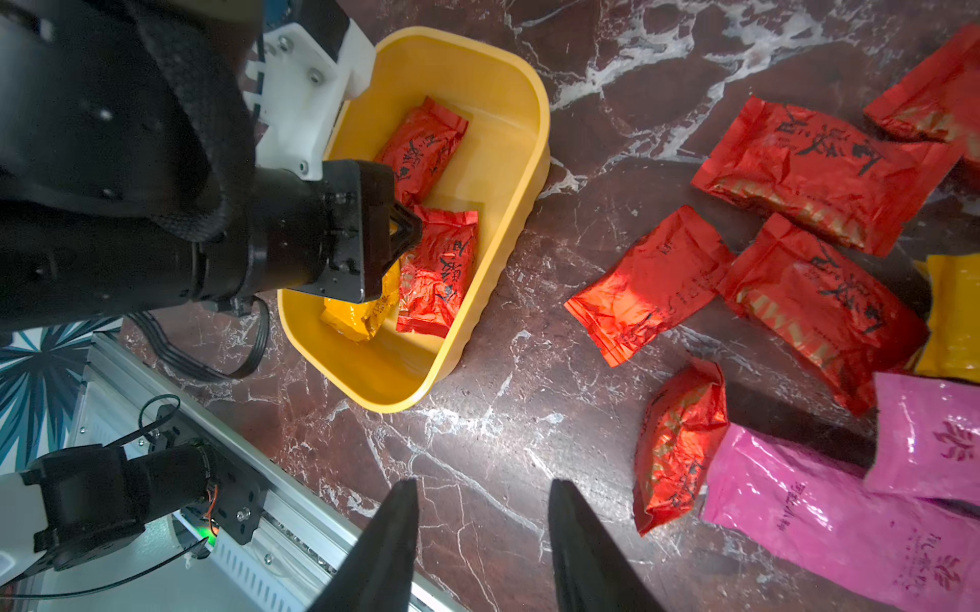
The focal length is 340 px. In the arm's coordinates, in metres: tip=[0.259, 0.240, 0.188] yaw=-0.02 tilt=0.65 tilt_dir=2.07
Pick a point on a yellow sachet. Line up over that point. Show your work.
Yellow sachet: at (355, 320)
Where the gripper would land: (566, 395)
Gap right in the picture: about -0.164 m
Gap up in the picture: about 0.053 m
Picture right, in the arm's axes = (cos(yaw), sin(yaw)) = (cos(-0.02), sin(-0.02)) = (1.000, -0.020)
Picture up, in the arm's axes = (-sin(yaw), cos(yaw)) = (0.020, 1.000)
Move = gap right * picture right + gap up * picture up = -0.164 * (1.000, -0.020) + 0.053 * (0.020, 1.000) = (-0.163, 0.056) m
Target = tip + move = (0.259, 0.240) + (-0.163, 0.056) = (0.096, 0.296) m
Distance to move = sqrt((-0.163)^2 + 0.056^2) = 0.172 m
Lined up to begin with (within 0.02 m)? 0.172 >= 0.02, so no
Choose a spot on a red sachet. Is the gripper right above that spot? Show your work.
Red sachet: at (794, 164)
Where the gripper would land: (566, 395)
Gap right in the picture: about 0.130 m
Gap up in the picture: about 0.131 m
Picture right, in the arm's axes = (cos(yaw), sin(yaw)) = (cos(-0.02), sin(-0.02)) = (1.000, -0.020)
Picture up, in the arm's axes = (-sin(yaw), cos(yaw)) = (0.020, 1.000)
Move = gap right * picture right + gap up * picture up = 0.130 * (1.000, -0.020) + 0.131 * (0.020, 1.000) = (0.133, 0.128) m
Target = tip + move = (0.259, 0.240) + (0.133, 0.128) = (0.392, 0.368) m
Distance to move = sqrt(0.133^2 + 0.128^2) = 0.185 m
Lined up (within 0.02 m)? 0.185 >= 0.02, so no
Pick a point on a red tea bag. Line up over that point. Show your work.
Red tea bag: at (661, 283)
Where the gripper would land: (566, 395)
Gap right in the picture: about 0.065 m
Gap up in the picture: about 0.073 m
Picture right, in the arm's axes = (cos(yaw), sin(yaw)) = (cos(-0.02), sin(-0.02)) = (1.000, -0.020)
Picture up, in the arm's axes = (-sin(yaw), cos(yaw)) = (0.020, 1.000)
Move = gap right * picture right + gap up * picture up = 0.065 * (1.000, -0.020) + 0.073 * (0.020, 1.000) = (0.066, 0.072) m
Target = tip + move = (0.259, 0.240) + (0.066, 0.072) = (0.325, 0.312) m
Distance to move = sqrt(0.066^2 + 0.072^2) = 0.098 m
Lined up to begin with (within 0.02 m)? 0.098 >= 0.02, so no
